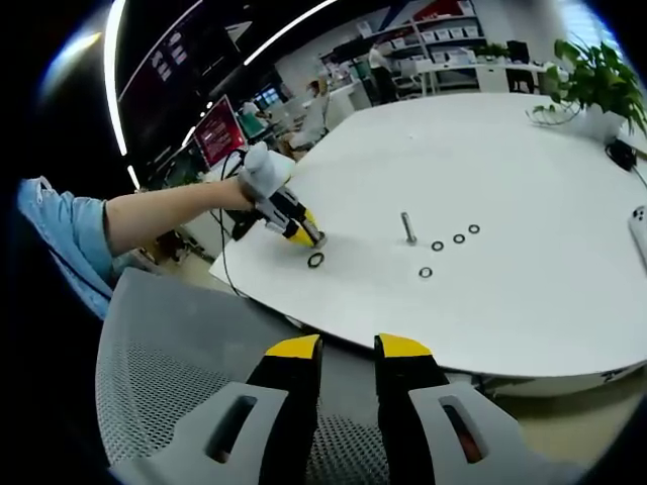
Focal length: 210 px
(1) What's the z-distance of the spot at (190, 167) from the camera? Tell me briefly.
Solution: Maybe 379.8cm.
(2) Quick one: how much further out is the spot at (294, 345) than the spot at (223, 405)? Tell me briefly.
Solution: By about 4.8cm.
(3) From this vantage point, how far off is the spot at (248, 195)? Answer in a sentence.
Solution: It's 32.2cm away.
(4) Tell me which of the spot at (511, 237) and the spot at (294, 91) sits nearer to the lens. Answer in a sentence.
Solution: The spot at (511, 237) is closer to the camera.
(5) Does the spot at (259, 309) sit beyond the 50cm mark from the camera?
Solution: Nope
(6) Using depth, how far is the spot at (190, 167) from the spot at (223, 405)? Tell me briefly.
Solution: Approximately 528.8cm.
